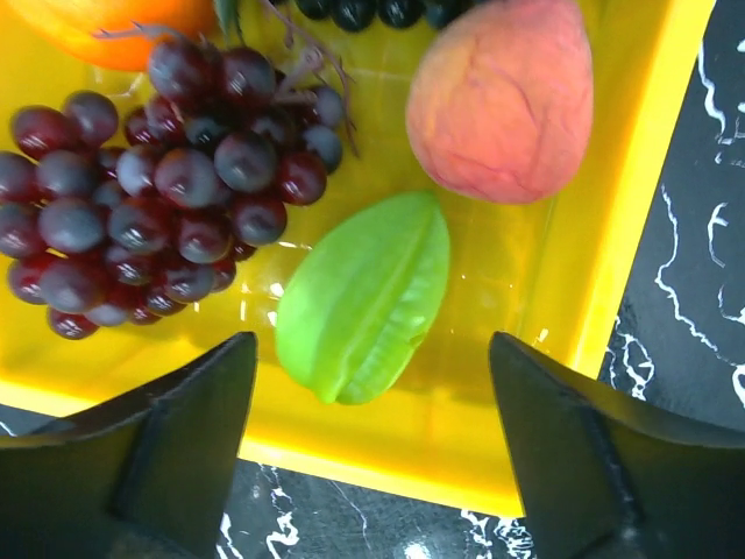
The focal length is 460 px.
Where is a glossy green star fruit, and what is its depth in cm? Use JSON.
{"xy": [361, 302], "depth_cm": 17.2}
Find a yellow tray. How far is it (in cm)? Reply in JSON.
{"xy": [539, 268], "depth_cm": 20.2}
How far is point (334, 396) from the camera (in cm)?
18.5
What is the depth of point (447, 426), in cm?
20.5
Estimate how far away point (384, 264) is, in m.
0.171
